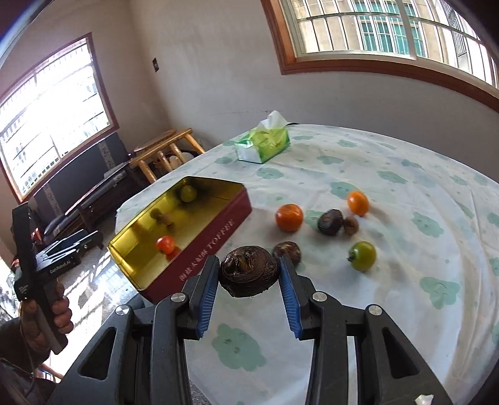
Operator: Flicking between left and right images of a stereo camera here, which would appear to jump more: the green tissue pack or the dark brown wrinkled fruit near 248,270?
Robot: The dark brown wrinkled fruit.
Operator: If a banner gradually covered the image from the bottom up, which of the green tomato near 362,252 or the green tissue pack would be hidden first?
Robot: The green tomato.
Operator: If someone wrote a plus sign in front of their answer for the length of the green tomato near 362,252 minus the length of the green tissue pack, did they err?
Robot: Yes.
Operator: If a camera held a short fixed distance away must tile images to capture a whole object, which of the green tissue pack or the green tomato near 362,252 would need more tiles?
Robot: The green tissue pack.
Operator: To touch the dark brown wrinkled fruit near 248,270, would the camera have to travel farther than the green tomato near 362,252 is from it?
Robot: No.
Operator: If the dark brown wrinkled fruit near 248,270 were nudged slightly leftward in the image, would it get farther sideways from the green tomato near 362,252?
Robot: Yes.
